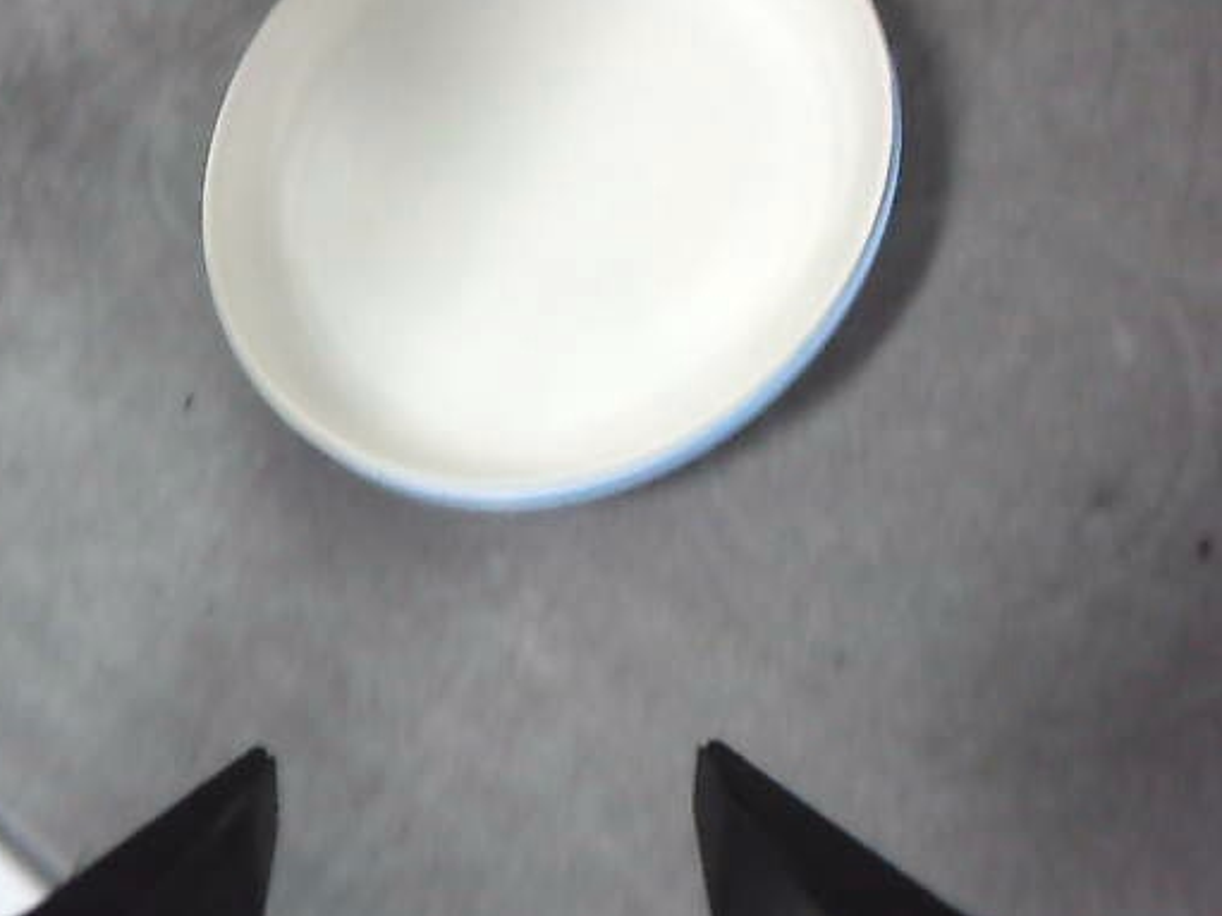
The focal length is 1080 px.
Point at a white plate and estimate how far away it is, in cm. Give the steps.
Position in the image: (544, 209)
Edges: (204, 230), (881, 230)
Size in pixels = 881 - 204 = 677 px
True size ≈ 20.1 cm
Distance = focal length * true size / size in pixels = 1080 * 20.1 / 677 = 32.1 cm
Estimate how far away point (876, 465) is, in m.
0.29
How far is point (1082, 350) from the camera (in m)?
0.27
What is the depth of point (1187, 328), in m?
0.27
